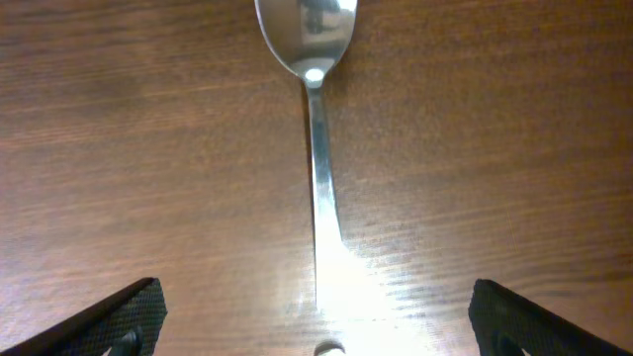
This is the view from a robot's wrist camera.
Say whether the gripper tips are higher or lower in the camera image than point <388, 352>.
higher

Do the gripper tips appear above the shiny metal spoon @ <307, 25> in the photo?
no

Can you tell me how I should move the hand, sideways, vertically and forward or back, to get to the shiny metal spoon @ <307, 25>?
0.3 centimetres left; 7.3 centimetres up; 7.1 centimetres forward

